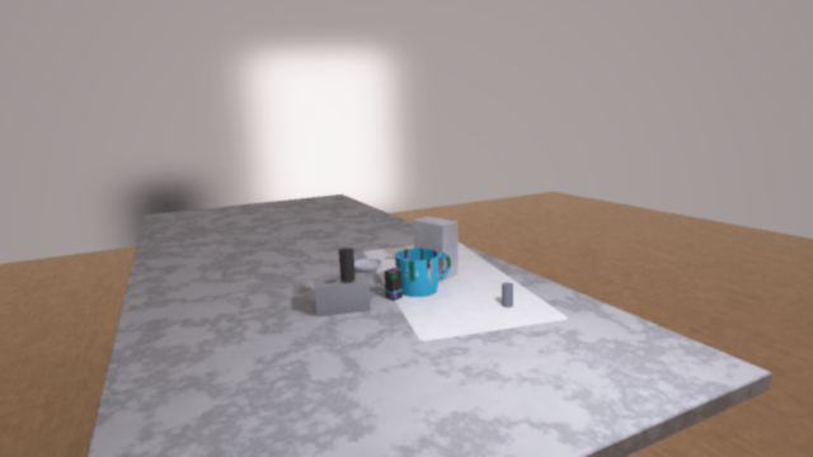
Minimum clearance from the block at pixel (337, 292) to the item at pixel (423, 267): 0.070 m
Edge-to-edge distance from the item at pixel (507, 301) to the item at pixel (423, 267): 0.142 m
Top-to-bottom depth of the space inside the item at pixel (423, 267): 0.074 m
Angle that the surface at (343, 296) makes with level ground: 90°
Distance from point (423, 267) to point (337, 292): 0.183 m
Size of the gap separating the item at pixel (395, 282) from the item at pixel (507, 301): 0.202 m
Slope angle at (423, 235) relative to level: 90°
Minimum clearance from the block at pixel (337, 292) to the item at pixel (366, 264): 0.170 m
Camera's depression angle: 14°
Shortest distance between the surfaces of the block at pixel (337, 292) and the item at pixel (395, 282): 0.039 m
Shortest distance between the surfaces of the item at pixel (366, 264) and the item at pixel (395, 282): 0.161 m
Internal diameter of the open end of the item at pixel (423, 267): 0.090 m
